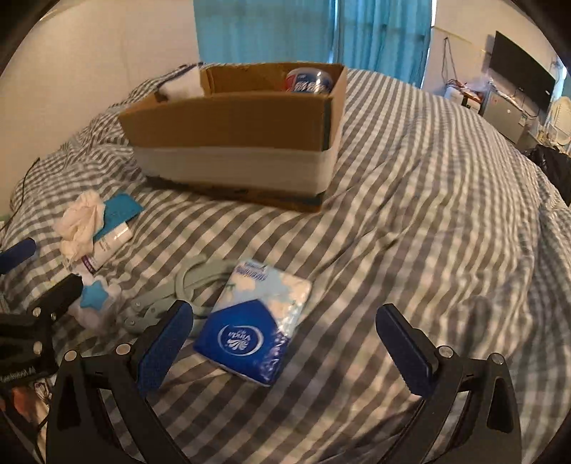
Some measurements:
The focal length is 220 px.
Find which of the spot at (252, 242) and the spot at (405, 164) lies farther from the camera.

The spot at (405, 164)

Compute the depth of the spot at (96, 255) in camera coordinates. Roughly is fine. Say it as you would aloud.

Six inches

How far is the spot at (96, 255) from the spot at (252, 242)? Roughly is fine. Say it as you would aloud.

Six inches

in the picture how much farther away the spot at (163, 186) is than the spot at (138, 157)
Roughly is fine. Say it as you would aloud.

One inch

